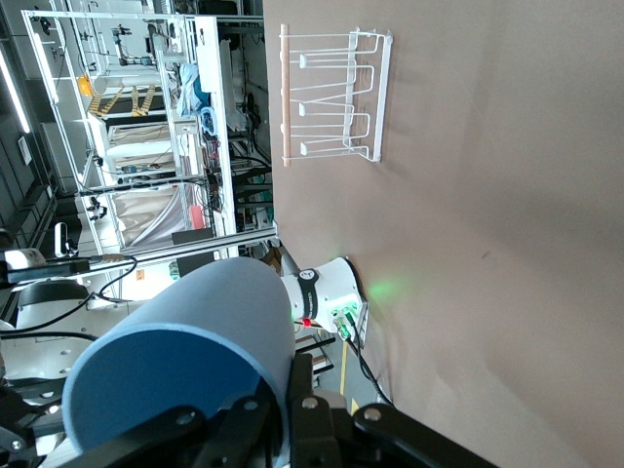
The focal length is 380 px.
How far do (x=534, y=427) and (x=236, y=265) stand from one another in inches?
22.07

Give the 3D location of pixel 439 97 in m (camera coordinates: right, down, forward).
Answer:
(0.196, -0.216, 0.589)

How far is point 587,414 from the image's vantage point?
45.2 cm

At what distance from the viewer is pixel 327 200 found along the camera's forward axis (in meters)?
1.08

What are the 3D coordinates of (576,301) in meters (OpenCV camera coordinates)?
(0.309, 0.078, 0.440)

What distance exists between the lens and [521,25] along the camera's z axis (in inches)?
17.35

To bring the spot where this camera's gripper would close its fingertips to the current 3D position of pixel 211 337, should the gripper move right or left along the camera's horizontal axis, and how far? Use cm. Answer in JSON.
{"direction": "left", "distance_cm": 2.2}

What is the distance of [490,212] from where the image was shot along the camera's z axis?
1.756 feet

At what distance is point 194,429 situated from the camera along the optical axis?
0.348 ft

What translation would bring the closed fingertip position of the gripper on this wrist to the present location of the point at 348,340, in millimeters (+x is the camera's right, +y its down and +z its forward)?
(101, 219, 834)

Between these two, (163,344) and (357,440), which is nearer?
(357,440)

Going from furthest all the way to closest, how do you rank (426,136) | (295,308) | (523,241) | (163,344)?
(295,308) → (426,136) → (523,241) → (163,344)

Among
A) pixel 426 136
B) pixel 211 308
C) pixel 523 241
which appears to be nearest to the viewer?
pixel 211 308

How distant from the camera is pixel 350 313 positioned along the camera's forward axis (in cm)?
96.4

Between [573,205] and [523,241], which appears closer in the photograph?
[573,205]

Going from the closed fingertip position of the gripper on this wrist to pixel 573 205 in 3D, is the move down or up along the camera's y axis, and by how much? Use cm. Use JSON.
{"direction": "up", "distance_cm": 9.4}

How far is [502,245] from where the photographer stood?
20.75 inches

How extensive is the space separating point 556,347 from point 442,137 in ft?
1.11

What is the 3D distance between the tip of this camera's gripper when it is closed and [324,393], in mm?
33

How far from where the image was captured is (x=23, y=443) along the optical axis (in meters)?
0.36

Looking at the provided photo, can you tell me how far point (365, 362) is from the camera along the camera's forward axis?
101.9 cm

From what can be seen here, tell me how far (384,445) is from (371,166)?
0.75 meters

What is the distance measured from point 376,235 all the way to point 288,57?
413mm

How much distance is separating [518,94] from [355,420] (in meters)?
0.48

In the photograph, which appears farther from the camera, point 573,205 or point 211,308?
point 573,205

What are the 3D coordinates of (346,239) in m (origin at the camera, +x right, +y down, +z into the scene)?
(0.085, 0.010, 1.006)

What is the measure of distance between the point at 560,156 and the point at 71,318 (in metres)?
0.62
